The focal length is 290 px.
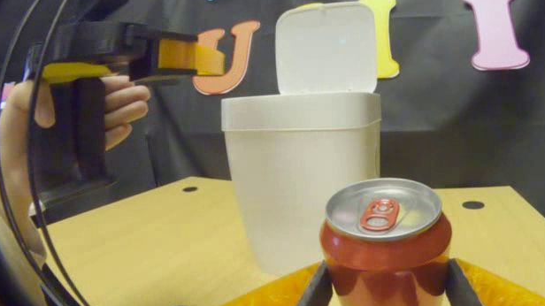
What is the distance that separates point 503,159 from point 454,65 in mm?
323

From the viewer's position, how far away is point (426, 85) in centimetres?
63.9

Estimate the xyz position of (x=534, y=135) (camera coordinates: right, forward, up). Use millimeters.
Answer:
(649, 489, 46)

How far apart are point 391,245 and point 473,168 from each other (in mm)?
695

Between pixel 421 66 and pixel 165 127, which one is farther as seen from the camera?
pixel 165 127

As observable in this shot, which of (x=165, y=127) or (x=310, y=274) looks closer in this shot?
(x=310, y=274)

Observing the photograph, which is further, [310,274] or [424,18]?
[424,18]

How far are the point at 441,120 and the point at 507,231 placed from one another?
14.96 inches

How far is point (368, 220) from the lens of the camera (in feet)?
0.358

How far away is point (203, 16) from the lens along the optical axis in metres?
1.067

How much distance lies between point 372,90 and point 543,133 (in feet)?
1.692

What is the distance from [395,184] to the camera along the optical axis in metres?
0.127

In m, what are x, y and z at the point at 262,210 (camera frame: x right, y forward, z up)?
(-0.017, 0.378, -0.085)

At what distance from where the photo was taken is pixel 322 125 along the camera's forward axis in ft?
1.005

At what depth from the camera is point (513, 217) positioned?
399 mm

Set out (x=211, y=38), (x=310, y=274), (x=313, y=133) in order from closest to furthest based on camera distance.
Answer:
1. (x=310, y=274)
2. (x=313, y=133)
3. (x=211, y=38)

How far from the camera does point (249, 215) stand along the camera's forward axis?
394 mm

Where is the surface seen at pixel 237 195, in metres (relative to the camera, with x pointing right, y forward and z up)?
(-0.053, 0.401, -0.066)

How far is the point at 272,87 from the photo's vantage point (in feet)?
2.972

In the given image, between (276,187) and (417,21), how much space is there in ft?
2.153

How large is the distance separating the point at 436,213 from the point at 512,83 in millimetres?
693

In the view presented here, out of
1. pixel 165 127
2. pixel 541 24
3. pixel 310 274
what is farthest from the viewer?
pixel 165 127

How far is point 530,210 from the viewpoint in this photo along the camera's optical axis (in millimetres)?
399
